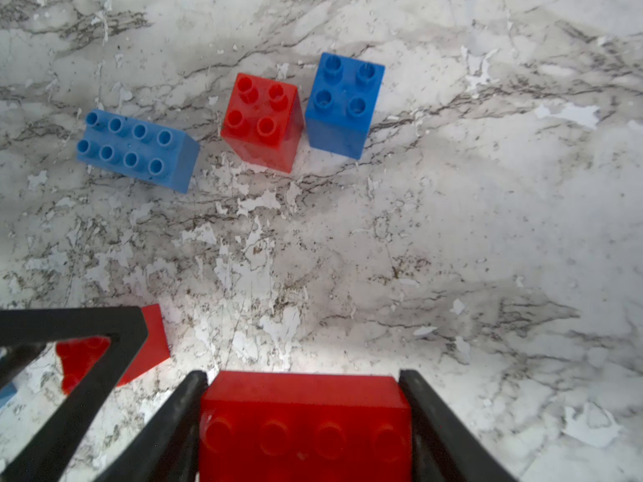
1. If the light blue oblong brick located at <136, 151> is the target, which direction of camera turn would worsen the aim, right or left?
Right
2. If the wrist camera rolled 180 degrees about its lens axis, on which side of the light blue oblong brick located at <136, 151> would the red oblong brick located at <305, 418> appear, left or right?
Left
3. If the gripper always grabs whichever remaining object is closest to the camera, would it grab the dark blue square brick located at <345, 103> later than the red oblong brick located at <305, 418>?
Yes
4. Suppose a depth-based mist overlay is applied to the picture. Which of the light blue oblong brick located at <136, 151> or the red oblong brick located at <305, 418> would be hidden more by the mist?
The light blue oblong brick
